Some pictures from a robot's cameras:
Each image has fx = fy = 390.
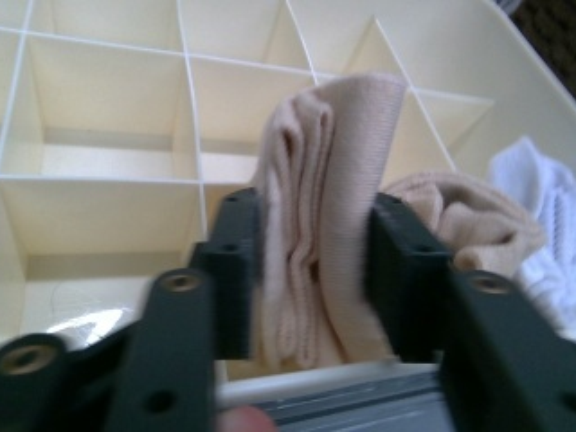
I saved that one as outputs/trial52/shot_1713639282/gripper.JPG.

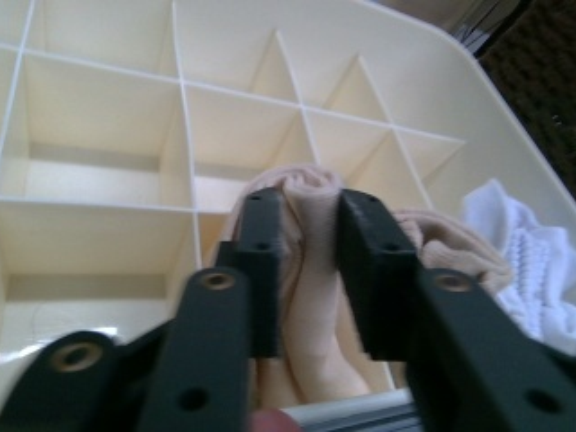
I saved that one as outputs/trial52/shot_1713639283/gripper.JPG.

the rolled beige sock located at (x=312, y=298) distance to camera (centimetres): 10
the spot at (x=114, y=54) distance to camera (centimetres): 20
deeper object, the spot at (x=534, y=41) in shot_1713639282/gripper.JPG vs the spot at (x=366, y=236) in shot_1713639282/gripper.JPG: spot at (x=534, y=41) in shot_1713639282/gripper.JPG
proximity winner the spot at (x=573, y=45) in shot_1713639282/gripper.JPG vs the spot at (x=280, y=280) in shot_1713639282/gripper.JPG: spot at (x=280, y=280) in shot_1713639282/gripper.JPG
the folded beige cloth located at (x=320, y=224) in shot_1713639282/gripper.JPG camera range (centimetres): 10
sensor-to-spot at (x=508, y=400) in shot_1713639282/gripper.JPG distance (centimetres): 5
